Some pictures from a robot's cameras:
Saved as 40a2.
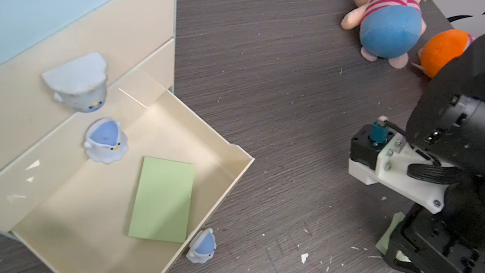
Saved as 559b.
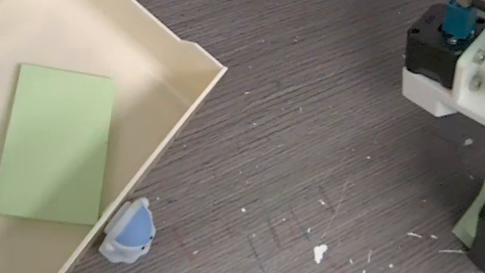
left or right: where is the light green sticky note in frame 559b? left
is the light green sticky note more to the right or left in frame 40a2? left
